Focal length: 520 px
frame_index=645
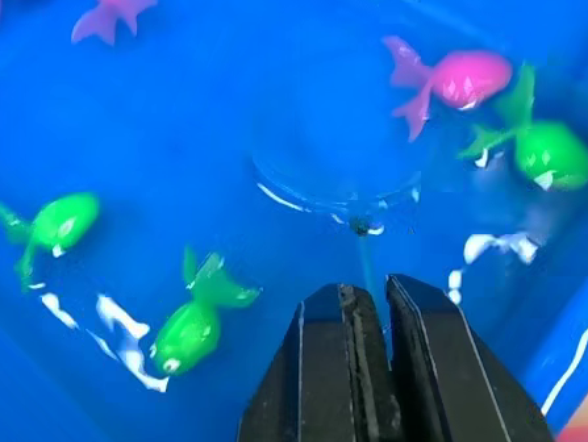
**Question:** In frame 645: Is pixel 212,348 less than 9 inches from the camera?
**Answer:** yes

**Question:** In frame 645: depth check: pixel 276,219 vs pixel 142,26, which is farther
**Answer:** Pixel 142,26, I'd say.

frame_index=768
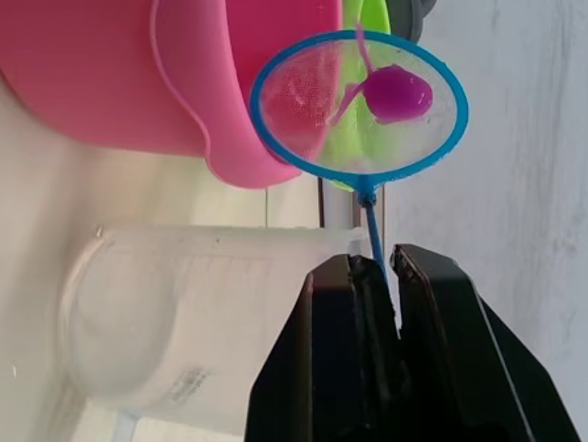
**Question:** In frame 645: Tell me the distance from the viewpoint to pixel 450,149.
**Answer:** About 6.7 inches.

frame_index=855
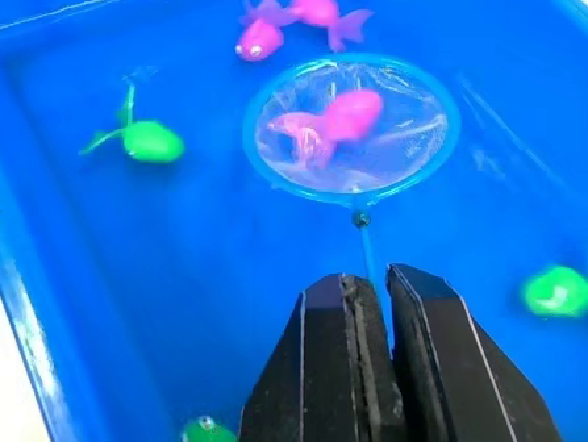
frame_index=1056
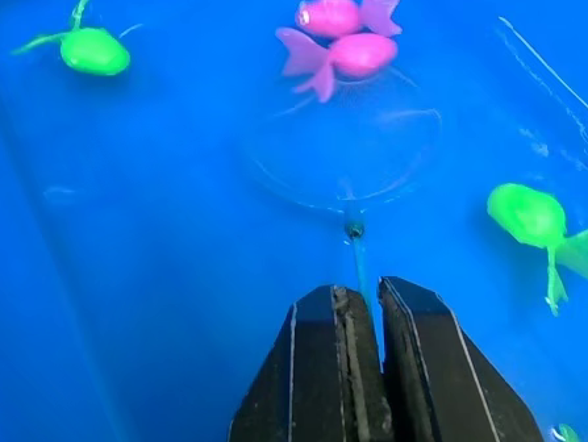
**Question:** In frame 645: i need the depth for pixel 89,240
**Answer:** The depth is 7.2 inches.

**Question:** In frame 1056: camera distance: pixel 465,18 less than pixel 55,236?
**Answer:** no

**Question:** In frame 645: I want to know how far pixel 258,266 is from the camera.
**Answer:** Its depth is about 6.6 inches.

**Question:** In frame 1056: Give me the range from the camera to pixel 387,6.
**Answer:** Pixel 387,6 sits about 7.9 inches away.

